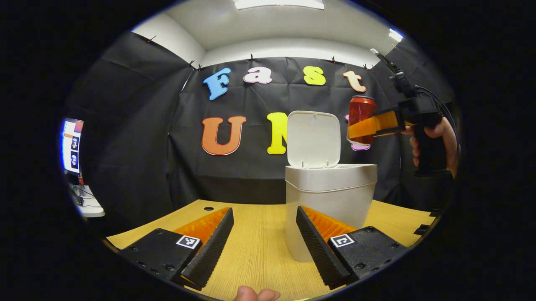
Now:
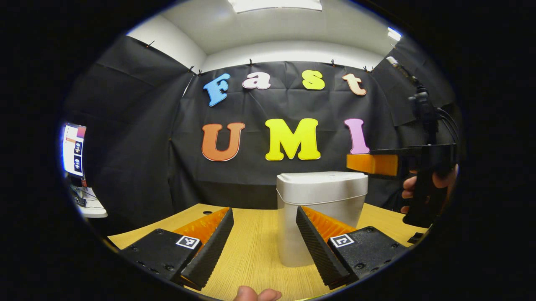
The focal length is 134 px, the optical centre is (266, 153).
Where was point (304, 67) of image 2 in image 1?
[305, 63]
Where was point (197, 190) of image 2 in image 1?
[198, 186]
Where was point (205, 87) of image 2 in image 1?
[205, 81]
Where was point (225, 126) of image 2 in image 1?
[225, 120]
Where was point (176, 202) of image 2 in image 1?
[175, 198]
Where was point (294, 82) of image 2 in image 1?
[295, 77]
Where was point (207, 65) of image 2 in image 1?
[207, 60]
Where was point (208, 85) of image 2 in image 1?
[208, 80]
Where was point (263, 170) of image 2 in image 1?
[265, 164]
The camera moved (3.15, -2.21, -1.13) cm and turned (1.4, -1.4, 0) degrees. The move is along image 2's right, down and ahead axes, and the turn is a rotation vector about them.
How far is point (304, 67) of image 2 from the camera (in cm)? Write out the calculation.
In image 1: (305, 63)
Lens distortion: too large to triangulate
Depth by eye ≈ 90.2 cm
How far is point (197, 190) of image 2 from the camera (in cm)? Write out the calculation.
In image 1: (198, 186)
Lens distortion: too large to triangulate
Depth by eye ≈ 77.0 cm
